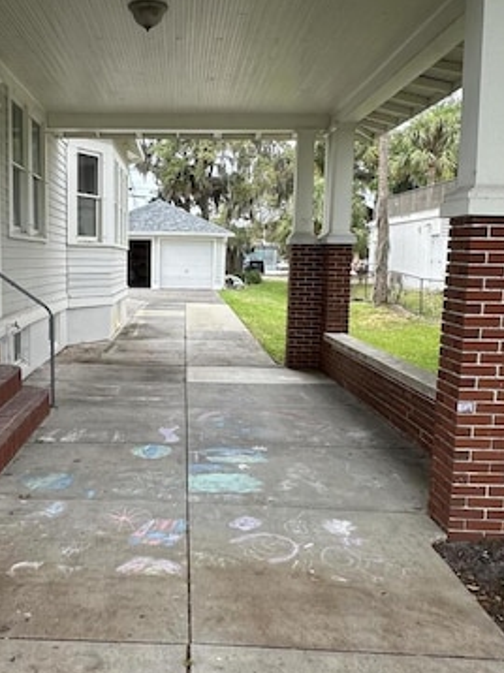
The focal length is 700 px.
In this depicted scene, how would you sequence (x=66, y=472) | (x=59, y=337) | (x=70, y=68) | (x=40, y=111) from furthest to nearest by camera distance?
(x=59, y=337) > (x=40, y=111) > (x=70, y=68) > (x=66, y=472)

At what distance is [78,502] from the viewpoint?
4055 millimetres

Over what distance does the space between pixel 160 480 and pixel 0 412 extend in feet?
5.04

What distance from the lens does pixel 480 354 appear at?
3.75 meters

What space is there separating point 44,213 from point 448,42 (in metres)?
5.25

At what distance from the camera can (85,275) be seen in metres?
11.0

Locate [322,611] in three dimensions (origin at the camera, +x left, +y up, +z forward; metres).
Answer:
(-0.28, -1.17, 3.05)

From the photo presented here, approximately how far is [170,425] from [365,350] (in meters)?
2.57

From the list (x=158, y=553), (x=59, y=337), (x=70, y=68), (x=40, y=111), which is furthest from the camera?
(x=59, y=337)

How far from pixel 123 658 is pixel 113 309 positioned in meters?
10.3

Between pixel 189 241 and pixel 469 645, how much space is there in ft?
85.8

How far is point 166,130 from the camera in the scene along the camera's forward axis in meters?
9.19

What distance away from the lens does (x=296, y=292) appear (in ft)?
30.2

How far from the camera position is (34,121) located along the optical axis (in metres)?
8.07

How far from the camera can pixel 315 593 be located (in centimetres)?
320

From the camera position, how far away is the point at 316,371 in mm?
9284

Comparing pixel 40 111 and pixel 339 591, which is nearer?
pixel 339 591

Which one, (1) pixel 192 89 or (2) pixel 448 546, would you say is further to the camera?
(1) pixel 192 89

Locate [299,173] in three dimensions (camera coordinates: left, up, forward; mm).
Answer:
(-583, 2182, 9452)

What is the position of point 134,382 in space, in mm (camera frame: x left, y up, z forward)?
(1395, -529, 7955)

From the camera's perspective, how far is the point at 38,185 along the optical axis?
838cm

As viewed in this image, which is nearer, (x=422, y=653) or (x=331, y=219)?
(x=422, y=653)

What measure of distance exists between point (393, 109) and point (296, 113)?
3.95 ft
